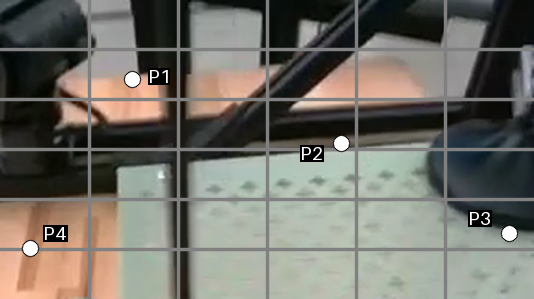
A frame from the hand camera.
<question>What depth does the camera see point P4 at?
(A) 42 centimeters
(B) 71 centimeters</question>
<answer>(A)</answer>
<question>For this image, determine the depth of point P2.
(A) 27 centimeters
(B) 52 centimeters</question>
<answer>(B)</answer>
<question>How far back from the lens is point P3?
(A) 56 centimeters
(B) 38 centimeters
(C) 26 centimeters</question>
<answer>(C)</answer>
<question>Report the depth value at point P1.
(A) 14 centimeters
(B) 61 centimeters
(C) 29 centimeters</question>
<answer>(B)</answer>
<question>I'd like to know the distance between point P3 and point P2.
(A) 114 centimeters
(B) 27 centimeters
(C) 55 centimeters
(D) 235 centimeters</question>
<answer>(B)</answer>
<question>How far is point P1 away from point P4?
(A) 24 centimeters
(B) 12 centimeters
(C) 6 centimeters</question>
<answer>(A)</answer>
